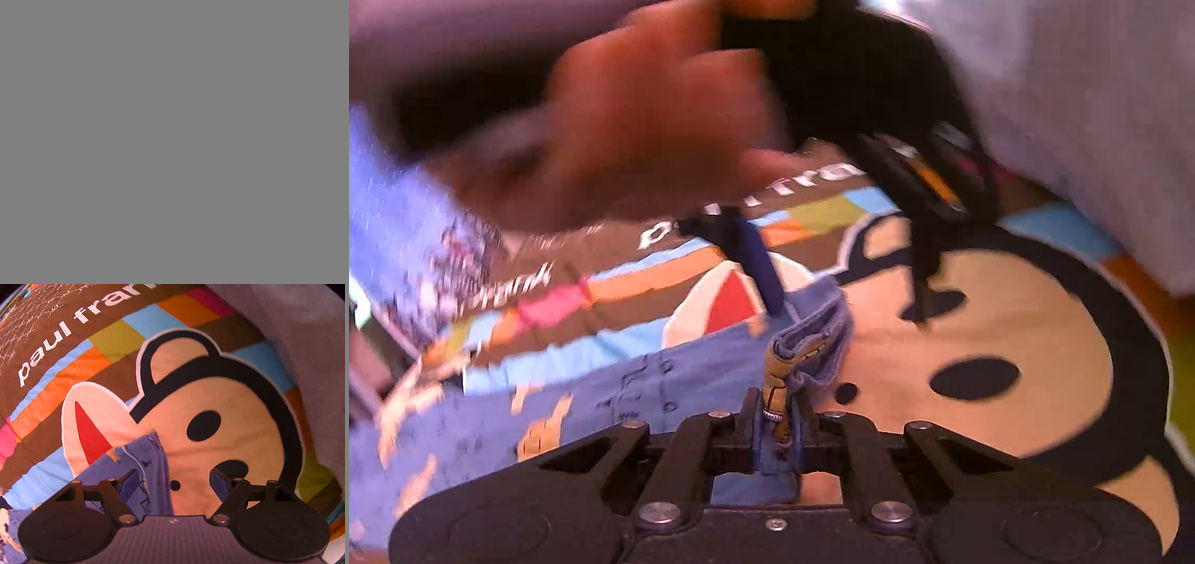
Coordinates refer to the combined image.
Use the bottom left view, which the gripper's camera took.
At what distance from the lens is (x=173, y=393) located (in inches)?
7.51

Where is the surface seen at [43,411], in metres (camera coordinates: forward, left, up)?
(0.209, 0.227, 0.038)

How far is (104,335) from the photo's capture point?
20.5cm

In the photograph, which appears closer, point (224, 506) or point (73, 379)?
point (224, 506)

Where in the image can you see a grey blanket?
[301,327]

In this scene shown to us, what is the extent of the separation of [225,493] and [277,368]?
188 mm

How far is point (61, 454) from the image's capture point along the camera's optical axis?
200mm

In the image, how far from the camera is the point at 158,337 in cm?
19.6

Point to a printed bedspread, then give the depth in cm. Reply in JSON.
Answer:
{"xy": [64, 374], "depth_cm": 20.8}

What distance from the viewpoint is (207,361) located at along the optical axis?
18.9 cm

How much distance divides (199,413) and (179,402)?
0.027 meters

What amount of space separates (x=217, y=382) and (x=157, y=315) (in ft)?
0.475

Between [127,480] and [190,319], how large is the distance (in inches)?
8.94

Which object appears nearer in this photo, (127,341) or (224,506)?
(224,506)

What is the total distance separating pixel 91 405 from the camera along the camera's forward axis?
7.83 inches

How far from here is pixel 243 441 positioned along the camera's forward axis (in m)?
0.181

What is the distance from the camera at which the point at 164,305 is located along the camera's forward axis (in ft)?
0.651

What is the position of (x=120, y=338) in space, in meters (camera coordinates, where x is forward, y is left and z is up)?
(0.202, 0.081, 0.144)
